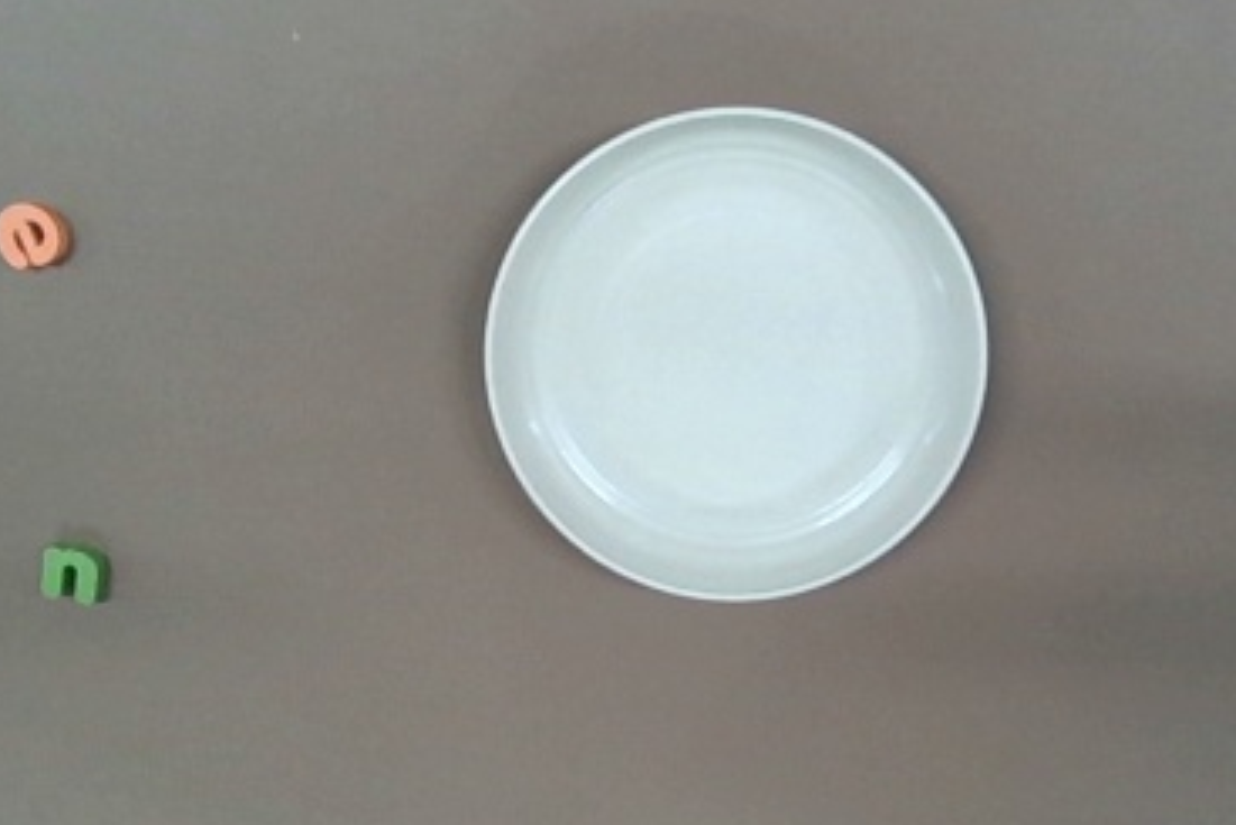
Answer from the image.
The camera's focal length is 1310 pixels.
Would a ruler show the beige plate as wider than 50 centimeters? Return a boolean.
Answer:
False
